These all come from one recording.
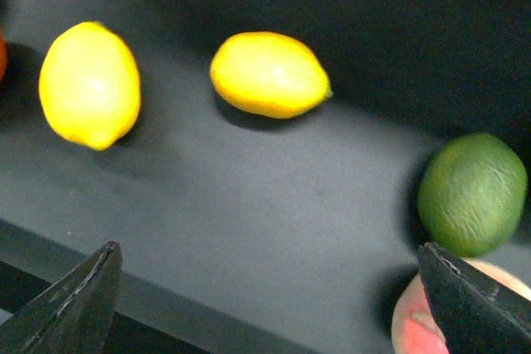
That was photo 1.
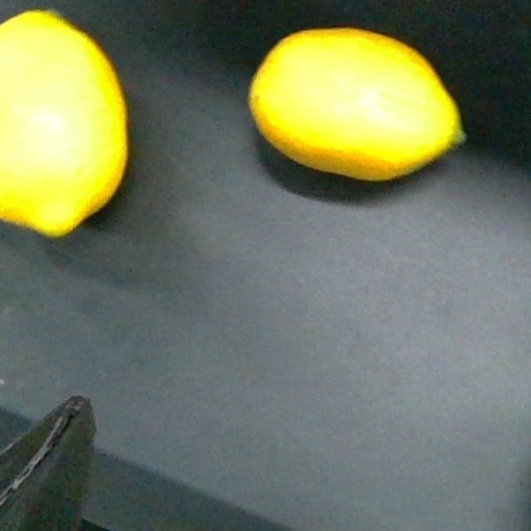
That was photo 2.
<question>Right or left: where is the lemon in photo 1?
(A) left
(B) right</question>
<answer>A</answer>
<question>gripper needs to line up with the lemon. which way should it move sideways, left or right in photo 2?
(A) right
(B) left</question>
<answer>B</answer>
